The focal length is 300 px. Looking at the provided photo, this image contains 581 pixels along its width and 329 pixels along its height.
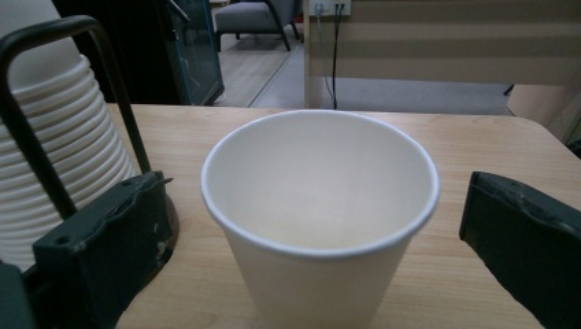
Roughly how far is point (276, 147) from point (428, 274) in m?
0.112

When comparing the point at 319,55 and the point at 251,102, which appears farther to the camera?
the point at 251,102

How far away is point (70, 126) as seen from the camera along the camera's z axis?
12.8 centimetres

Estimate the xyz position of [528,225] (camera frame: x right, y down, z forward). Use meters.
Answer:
(0.054, 0.014, 0.066)

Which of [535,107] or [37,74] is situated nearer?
[37,74]

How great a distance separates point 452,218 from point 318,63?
1268mm

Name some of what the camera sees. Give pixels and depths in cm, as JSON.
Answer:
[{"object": "upright white paper cup", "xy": [319, 204], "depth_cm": 14.5}]

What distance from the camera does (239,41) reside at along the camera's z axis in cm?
344.9

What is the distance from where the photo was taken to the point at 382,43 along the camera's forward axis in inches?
49.29

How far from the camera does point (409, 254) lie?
0.174m

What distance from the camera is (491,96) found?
6.285 feet

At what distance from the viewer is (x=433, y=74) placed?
1286 mm

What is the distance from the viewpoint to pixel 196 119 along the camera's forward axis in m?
0.335

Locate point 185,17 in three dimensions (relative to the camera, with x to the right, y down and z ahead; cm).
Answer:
(-49.7, -71.2, 142.2)

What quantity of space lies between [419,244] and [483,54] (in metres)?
1.339

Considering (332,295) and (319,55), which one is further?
(319,55)

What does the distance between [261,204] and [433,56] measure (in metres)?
1.358

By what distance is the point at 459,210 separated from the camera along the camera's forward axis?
0.660 feet
